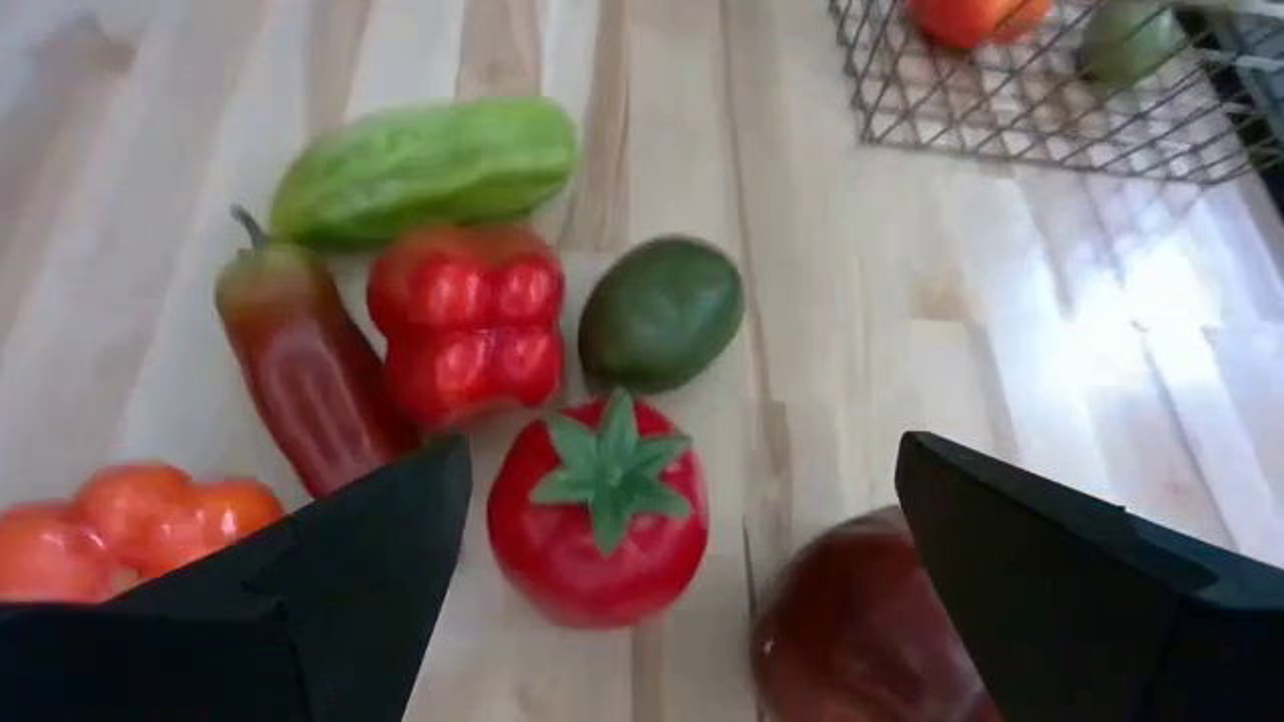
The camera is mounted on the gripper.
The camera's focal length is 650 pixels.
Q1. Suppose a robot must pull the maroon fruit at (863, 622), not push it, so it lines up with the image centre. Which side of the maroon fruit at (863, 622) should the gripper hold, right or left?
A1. Left

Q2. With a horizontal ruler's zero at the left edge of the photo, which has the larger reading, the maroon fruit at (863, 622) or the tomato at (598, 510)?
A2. The maroon fruit

